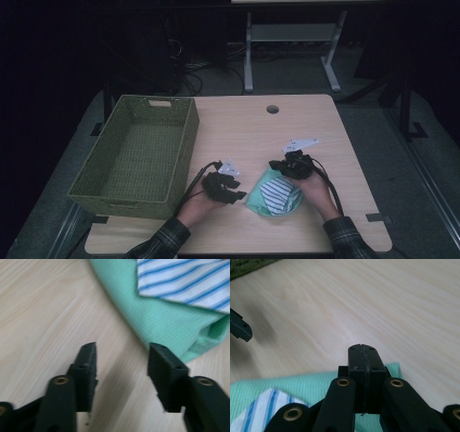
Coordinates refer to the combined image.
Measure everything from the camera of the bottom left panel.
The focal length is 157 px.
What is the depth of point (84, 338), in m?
0.138
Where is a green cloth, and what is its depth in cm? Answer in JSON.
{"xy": [168, 324], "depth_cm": 13.2}
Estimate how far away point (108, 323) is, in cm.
14.6
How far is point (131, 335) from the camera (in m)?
0.144
